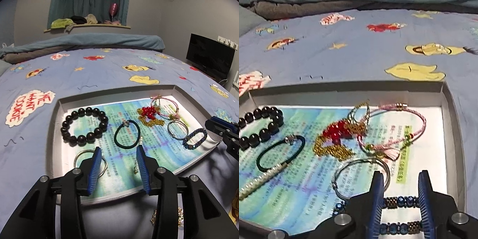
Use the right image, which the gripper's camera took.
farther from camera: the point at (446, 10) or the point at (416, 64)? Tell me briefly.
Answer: The point at (446, 10).
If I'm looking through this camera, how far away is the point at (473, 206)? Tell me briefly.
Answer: Looks like 13.6 centimetres.
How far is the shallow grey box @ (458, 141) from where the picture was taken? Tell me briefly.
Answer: 15.1 centimetres from the camera.
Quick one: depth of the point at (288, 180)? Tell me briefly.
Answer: Depth: 19.6 centimetres.
